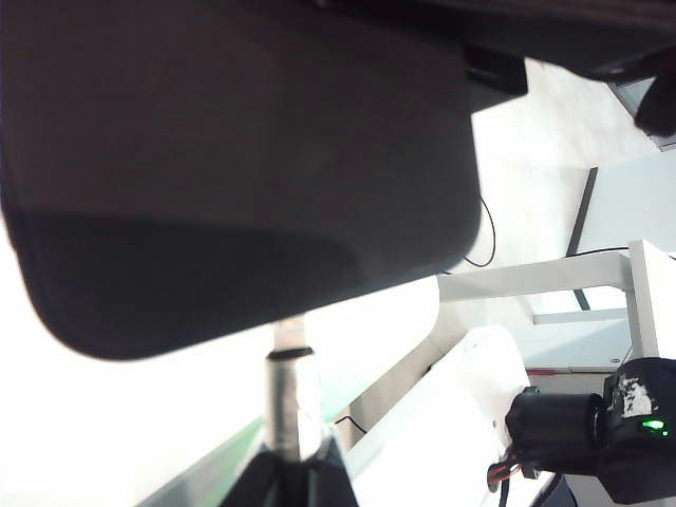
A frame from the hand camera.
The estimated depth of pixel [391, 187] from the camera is 3.4 inches.
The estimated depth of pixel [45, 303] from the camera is 2.5 inches.
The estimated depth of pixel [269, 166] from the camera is 3.0 inches.
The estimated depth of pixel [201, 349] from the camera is 11.0 inches.
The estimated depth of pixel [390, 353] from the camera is 16.0 inches.
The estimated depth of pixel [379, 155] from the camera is 3.3 inches.
